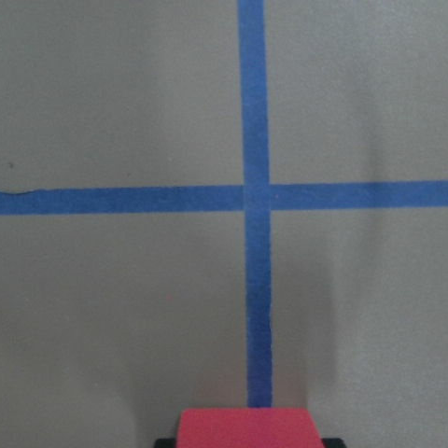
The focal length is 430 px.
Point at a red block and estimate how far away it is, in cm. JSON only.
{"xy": [248, 427], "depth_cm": 15.6}
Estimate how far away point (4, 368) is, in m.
0.179
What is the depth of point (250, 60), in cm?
16.8
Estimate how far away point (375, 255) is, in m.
0.169
